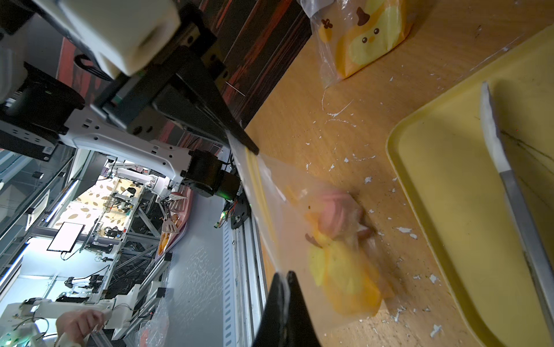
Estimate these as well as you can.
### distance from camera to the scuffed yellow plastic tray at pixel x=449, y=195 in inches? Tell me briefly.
Its depth is about 7.3 in.

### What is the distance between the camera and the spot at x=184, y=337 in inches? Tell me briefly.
Maybe 18.1 in.

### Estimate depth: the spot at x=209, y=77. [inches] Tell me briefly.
The depth is 5.7 in.

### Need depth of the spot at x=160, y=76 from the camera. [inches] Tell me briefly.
It's 5.3 in away.

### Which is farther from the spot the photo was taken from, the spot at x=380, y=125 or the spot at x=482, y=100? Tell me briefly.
The spot at x=380, y=125 is deeper.

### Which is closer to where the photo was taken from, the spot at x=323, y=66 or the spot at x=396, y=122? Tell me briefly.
The spot at x=396, y=122 is closer.

